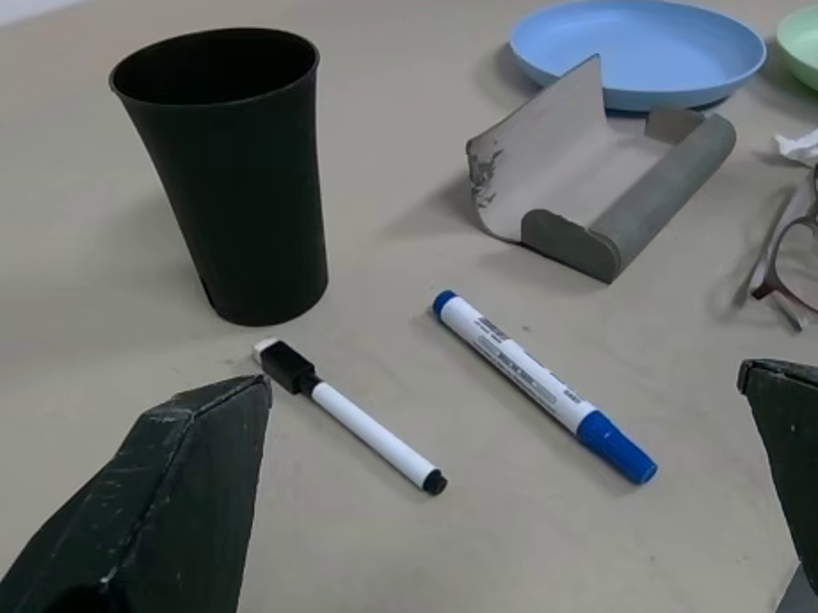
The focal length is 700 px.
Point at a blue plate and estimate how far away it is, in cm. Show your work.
Position in the image: (671, 54)
Edges: (516, 55), (765, 55)
Size in pixels = 765 - 516 = 249 px
Real size ≈ 17.8 cm
Depth = focal length · real size / size in pixels = 700 · 17.8 / 249 = 50.0 cm
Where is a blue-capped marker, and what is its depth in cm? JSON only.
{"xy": [575, 413], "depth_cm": 26.7}
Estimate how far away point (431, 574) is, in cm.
23.1
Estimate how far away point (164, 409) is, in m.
0.082
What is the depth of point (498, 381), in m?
0.295
